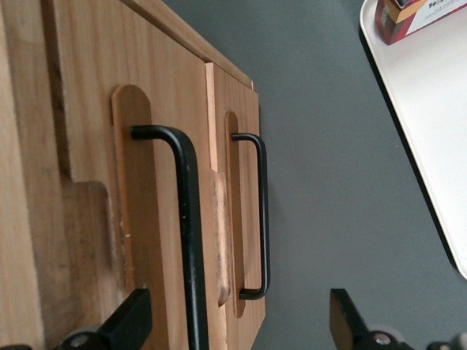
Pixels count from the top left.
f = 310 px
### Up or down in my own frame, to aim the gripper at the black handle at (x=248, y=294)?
down

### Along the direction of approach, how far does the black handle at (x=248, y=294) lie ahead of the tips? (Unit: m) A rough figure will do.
~0.15m

